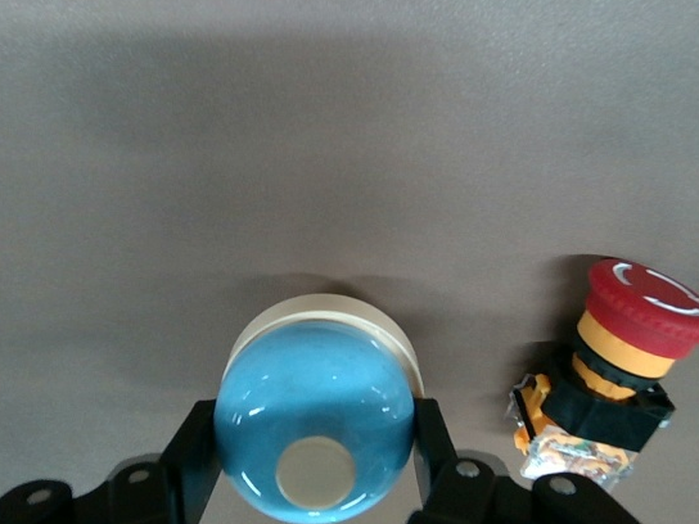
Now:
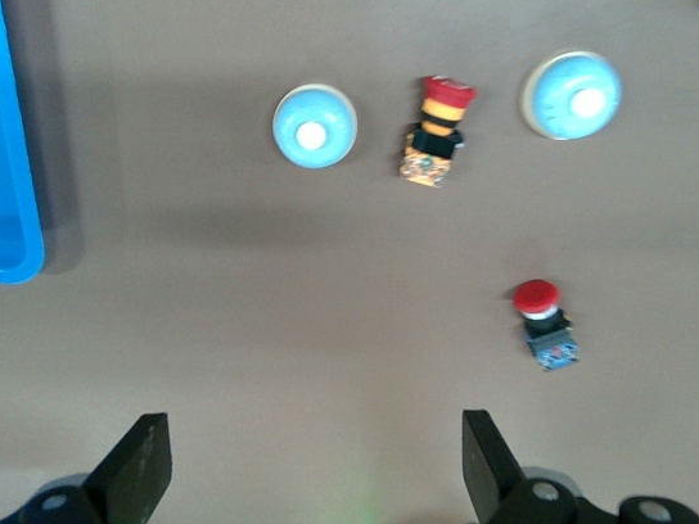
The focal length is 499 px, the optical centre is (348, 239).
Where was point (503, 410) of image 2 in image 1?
out of view
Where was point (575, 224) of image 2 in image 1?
out of view
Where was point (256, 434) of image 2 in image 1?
out of view
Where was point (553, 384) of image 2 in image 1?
out of view
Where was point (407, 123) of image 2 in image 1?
[534, 342]
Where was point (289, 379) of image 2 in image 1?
out of view
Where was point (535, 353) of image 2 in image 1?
out of view
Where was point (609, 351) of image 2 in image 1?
out of view
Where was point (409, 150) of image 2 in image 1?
[538, 417]
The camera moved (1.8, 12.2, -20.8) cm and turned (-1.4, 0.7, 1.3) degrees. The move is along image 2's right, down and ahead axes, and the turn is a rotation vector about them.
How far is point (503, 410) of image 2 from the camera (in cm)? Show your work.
Same point in image 1: out of view, so can't triangulate
Estimated depth ~ 49.4 cm
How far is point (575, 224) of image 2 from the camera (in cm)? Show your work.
Same point in image 1: out of view, so can't triangulate
Estimated depth ~ 41.5 cm
